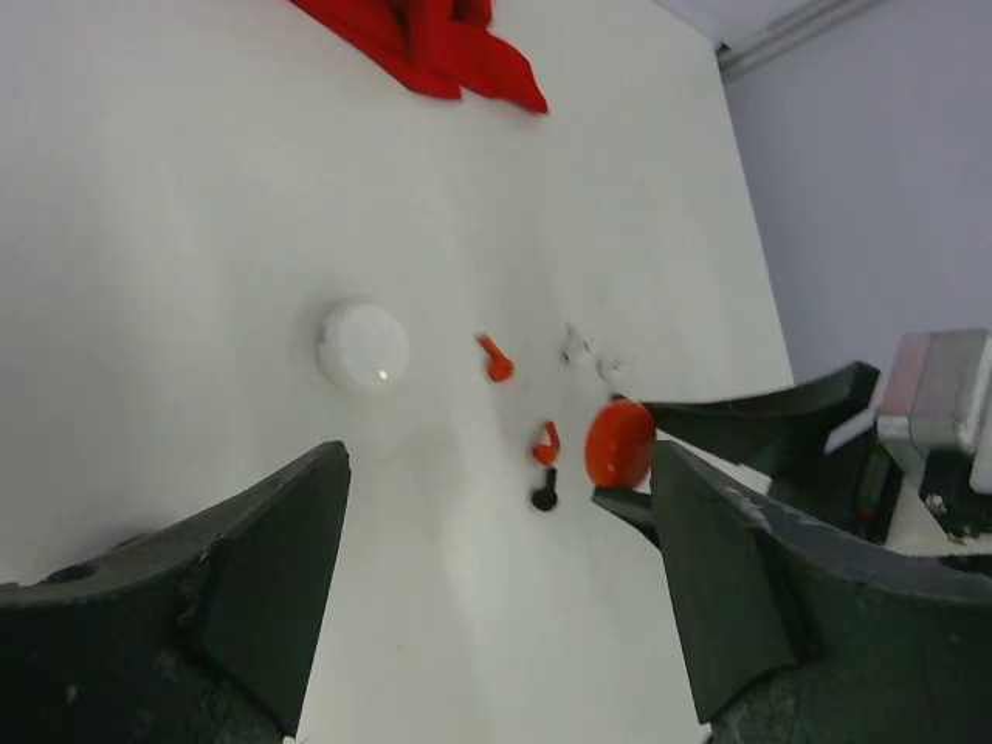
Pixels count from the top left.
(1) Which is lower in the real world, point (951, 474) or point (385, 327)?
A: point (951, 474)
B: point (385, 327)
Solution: B
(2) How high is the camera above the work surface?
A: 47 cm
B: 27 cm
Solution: B
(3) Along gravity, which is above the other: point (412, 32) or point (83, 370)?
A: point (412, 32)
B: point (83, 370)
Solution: A
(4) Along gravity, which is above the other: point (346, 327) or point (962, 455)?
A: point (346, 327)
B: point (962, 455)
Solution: B
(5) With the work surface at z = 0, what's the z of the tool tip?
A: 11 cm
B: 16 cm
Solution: B
